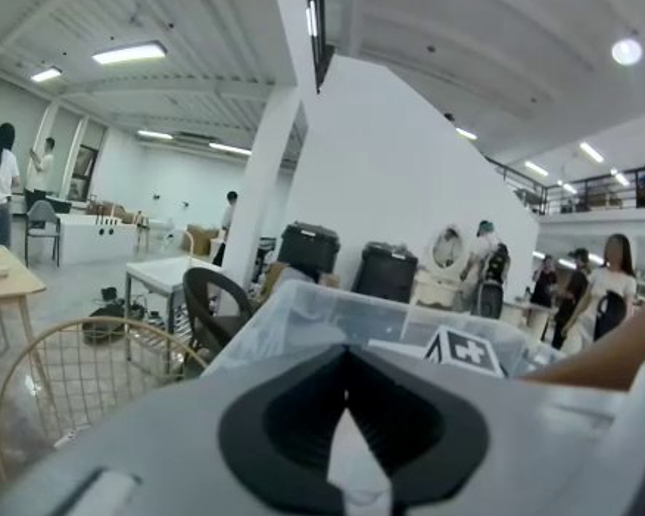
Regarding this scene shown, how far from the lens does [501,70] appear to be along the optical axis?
3.353 metres

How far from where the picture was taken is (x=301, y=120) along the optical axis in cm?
257.6

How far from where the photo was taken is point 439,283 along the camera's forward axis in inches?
102.51

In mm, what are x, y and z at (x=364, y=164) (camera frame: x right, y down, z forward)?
(552, -1250, 2758)

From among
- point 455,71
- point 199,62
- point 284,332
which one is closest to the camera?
point 284,332

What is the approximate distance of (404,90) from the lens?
260.3cm

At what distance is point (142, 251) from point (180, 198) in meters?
1.547

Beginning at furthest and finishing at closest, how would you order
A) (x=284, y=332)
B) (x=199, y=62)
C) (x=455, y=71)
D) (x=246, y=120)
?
(x=455, y=71), (x=246, y=120), (x=199, y=62), (x=284, y=332)

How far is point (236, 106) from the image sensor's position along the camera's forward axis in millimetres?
2979

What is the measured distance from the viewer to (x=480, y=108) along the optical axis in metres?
4.848

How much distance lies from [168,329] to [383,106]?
3.511 m

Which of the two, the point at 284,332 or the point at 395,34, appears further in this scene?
the point at 395,34

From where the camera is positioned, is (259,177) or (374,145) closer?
(259,177)

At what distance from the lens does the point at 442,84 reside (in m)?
4.681

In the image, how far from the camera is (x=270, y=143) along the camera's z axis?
190.1 cm

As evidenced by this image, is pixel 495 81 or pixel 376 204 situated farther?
pixel 495 81

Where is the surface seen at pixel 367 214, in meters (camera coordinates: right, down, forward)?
(0.590, -0.573, 2.835)

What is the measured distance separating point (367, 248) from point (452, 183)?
1.771 metres

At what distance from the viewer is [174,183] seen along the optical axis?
15.729 ft

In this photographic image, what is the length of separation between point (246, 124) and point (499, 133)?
779.3 cm

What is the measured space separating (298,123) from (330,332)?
296.6 cm

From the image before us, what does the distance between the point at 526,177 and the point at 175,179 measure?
29.643 ft

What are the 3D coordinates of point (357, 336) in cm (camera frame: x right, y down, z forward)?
(8.2, 19.4, 52.8)
